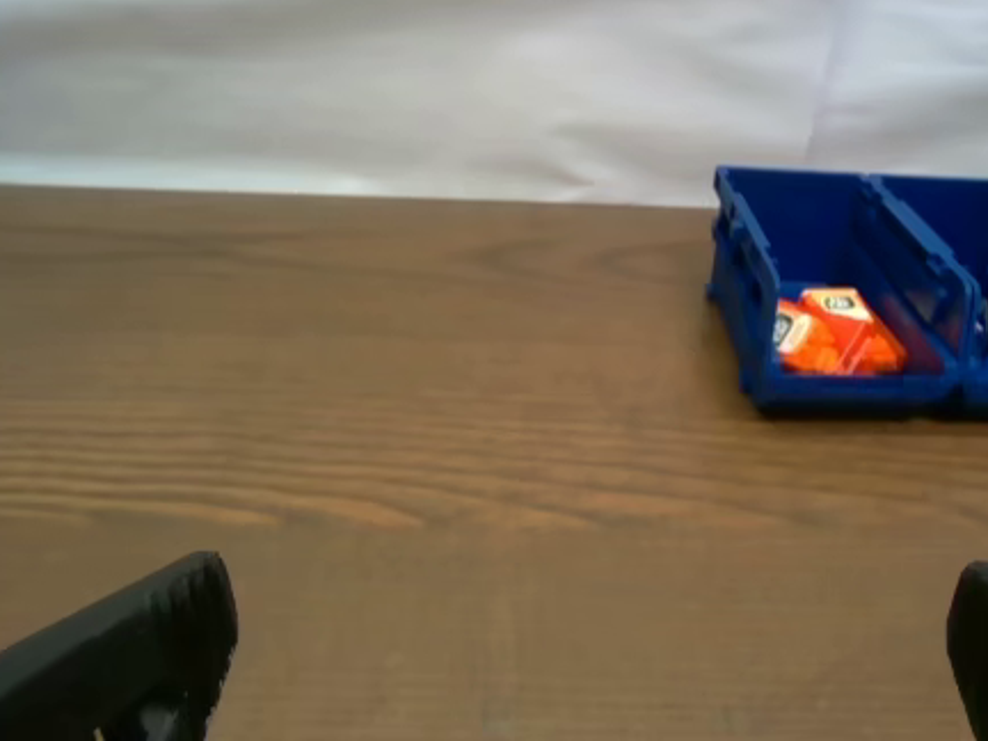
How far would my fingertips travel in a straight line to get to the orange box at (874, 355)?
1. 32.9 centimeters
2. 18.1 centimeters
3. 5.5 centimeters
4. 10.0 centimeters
1. 32.9 centimeters
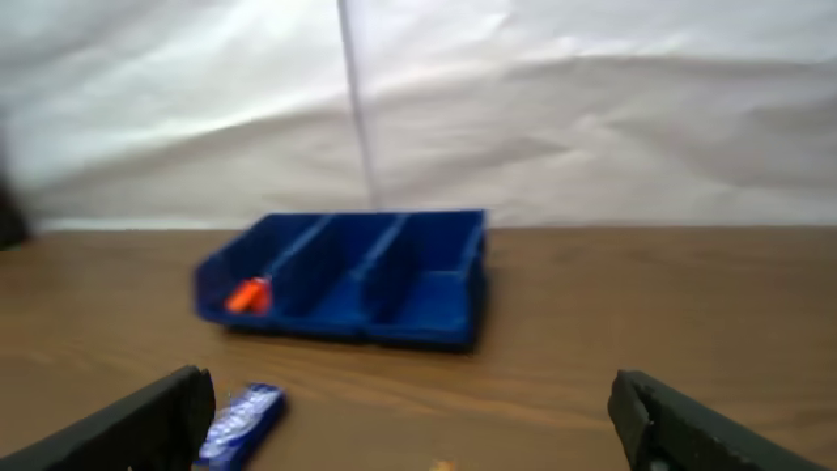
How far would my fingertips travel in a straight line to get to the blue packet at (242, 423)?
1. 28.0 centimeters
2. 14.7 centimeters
1. 28.0 centimeters
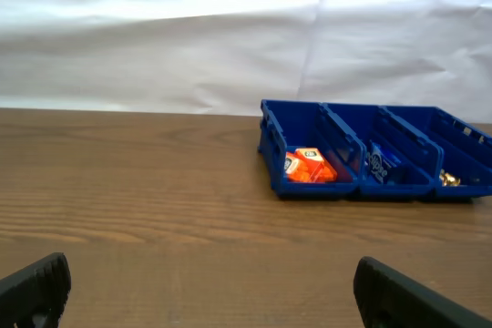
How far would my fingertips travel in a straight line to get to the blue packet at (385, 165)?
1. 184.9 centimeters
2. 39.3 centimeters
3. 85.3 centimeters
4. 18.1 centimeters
2. 39.3 centimeters
